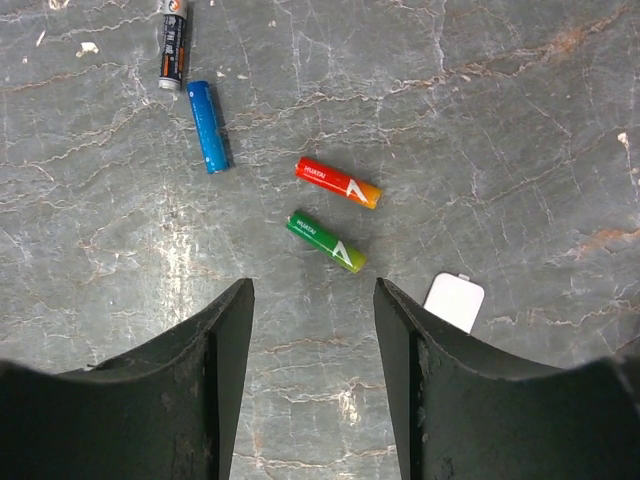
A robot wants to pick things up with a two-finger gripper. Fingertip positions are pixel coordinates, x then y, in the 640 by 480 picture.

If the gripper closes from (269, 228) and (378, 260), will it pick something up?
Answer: Yes

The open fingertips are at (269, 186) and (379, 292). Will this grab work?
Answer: Yes

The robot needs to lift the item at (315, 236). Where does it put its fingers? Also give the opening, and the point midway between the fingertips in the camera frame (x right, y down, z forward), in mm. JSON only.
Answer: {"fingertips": [[266, 188], [381, 290]], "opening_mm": 78, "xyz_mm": [4, 0, 197]}

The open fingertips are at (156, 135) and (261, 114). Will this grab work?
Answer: Yes

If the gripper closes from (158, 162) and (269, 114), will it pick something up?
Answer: Yes

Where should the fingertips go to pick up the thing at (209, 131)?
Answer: [[177, 137], [242, 121]]

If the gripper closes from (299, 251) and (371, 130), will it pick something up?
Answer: No

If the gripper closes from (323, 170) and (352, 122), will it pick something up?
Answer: No

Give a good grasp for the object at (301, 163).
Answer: [[264, 162], [409, 206]]

